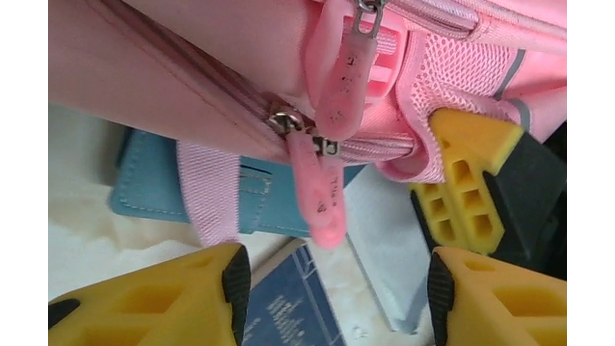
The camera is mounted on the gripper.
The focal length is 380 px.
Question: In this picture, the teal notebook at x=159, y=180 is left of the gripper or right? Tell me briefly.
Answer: Left.

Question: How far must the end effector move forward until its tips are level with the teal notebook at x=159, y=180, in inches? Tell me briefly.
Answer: I'd say 1.9 inches.

